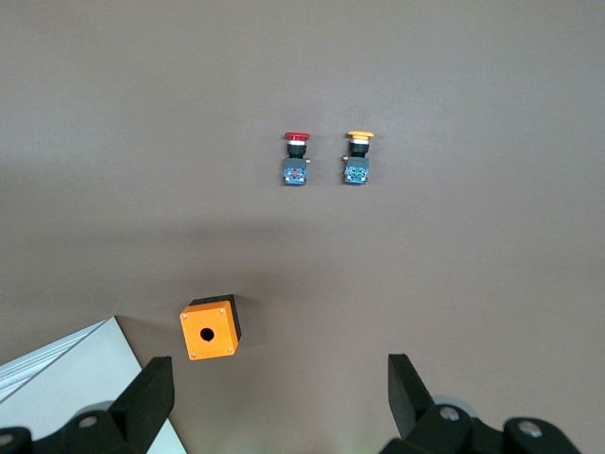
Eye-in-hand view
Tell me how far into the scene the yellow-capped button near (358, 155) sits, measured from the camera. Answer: 0.546 meters.
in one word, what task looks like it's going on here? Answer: assembly
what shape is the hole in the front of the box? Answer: round
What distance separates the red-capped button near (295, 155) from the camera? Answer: 0.547 meters.
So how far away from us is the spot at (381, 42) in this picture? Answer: 0.536 meters.
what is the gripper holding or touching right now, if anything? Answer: nothing, it's empty
